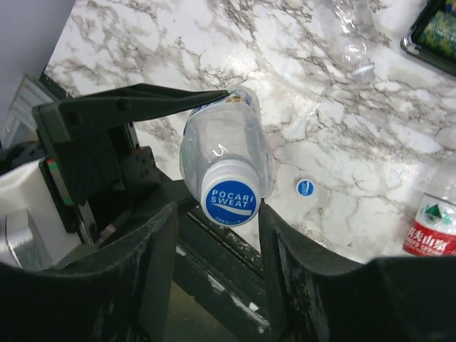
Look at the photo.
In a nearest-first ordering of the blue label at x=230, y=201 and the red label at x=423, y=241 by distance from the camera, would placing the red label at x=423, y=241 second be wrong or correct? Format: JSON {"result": "correct"}
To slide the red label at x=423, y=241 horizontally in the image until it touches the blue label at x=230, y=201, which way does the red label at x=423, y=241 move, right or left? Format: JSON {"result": "left"}
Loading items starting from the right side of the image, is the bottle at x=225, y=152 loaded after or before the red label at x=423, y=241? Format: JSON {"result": "after"}
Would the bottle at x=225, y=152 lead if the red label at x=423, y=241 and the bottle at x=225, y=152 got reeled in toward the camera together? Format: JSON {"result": "yes"}
